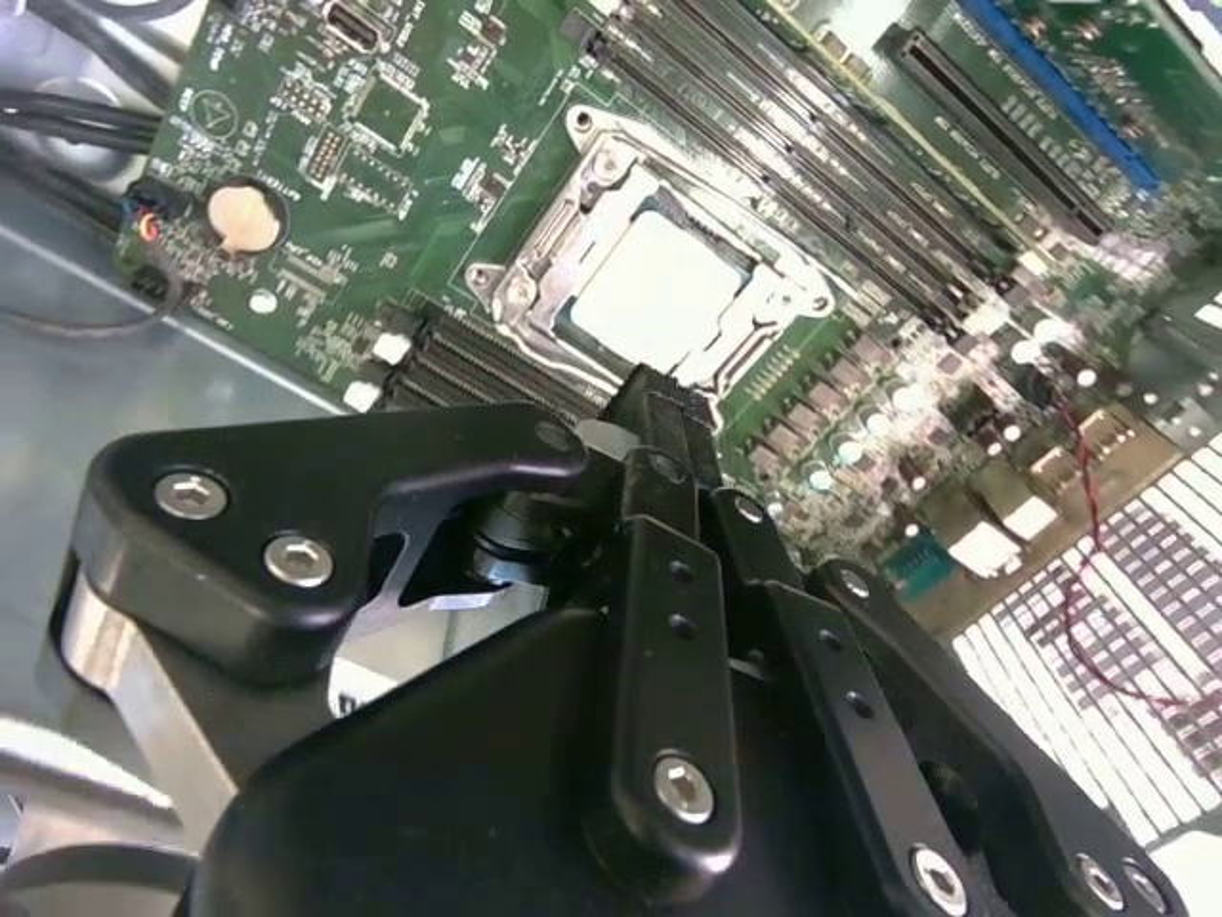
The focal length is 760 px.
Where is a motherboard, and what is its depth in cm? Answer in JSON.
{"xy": [898, 228], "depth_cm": 23.3}
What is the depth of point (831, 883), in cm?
6.9
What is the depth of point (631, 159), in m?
0.217
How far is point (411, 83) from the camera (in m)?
0.209
